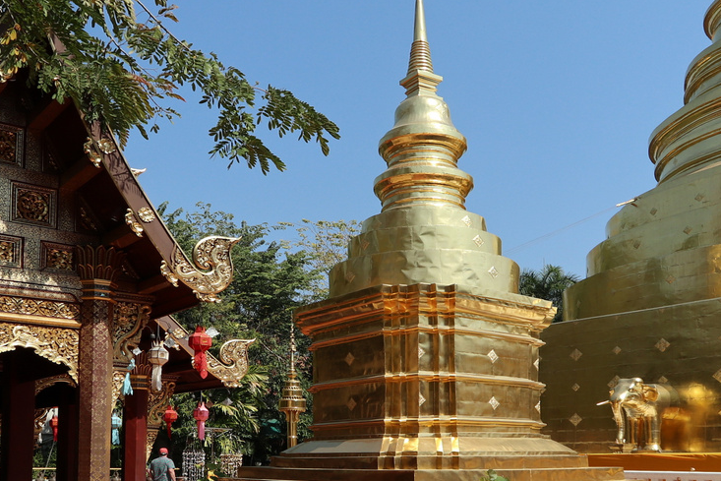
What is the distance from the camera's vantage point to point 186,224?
118 feet

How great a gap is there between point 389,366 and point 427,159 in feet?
16.5

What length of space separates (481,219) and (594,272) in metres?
5.35

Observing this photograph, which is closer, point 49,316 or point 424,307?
point 49,316

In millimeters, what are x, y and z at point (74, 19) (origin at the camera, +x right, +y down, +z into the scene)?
(-2082, -1607, 7150)

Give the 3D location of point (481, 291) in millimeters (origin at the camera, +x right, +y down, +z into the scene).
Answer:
(2153, 886, 18347)

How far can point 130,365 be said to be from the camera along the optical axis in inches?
372

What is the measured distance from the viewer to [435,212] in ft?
63.7

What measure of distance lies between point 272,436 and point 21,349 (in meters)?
23.6

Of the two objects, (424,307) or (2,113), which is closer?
(2,113)

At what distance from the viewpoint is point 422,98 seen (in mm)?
21487

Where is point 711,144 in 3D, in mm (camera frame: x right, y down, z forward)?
(8088, -2255, 23487)

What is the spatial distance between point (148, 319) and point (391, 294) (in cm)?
883

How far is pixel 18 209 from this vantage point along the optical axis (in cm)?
856

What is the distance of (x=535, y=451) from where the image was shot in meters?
17.5

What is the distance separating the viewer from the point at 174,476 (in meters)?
29.1

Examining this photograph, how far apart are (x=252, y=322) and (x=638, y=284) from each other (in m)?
16.6

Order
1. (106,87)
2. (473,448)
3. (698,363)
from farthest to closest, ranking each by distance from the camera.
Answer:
(698,363)
(473,448)
(106,87)

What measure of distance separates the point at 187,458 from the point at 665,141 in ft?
52.6

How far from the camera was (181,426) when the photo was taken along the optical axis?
99.9 feet

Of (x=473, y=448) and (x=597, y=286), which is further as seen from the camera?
(x=597, y=286)

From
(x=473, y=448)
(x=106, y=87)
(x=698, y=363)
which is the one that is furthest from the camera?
(x=698, y=363)

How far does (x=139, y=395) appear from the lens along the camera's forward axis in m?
11.0
